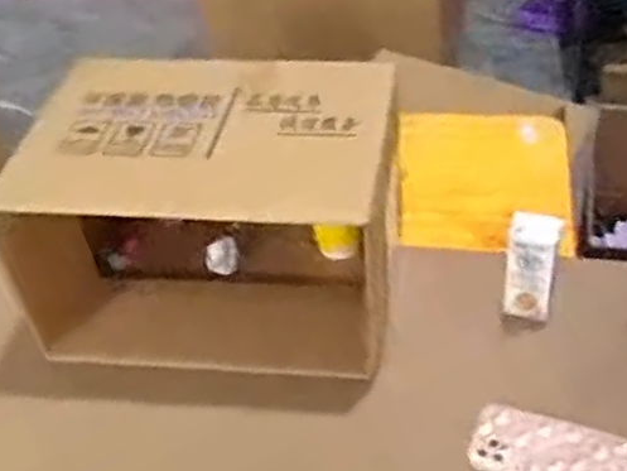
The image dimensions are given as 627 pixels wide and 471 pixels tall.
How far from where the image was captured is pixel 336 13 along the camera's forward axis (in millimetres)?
1953

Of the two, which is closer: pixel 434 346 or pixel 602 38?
pixel 434 346

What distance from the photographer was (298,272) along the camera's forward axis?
3.453ft

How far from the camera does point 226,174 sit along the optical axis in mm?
876

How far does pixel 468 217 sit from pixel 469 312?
0.487 feet

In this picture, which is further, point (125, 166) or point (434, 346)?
point (434, 346)

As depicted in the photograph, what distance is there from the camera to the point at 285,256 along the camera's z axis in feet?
3.492

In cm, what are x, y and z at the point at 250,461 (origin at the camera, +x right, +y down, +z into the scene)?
(-8.1, 29.4, 112.1)

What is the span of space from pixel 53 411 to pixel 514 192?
0.655 meters

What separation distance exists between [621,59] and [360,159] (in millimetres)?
1483

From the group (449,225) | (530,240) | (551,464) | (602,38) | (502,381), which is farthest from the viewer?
(602,38)

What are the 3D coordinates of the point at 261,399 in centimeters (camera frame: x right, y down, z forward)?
(-5.9, 18.9, 99.1)

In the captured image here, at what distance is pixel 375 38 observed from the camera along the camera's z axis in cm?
192.9

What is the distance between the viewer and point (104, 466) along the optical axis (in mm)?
1100

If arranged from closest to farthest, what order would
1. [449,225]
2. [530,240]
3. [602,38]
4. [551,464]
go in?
[551,464] → [530,240] → [449,225] → [602,38]

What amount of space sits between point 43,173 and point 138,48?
183.7cm

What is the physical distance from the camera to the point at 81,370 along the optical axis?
0.999m

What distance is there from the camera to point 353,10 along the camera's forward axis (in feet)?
6.293

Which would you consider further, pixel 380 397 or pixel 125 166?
pixel 380 397

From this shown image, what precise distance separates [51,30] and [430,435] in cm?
191.3

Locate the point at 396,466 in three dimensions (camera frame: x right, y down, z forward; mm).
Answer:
(107, 296, 1085)

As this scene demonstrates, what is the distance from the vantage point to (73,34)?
2551 mm

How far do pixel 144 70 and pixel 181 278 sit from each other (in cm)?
25.0
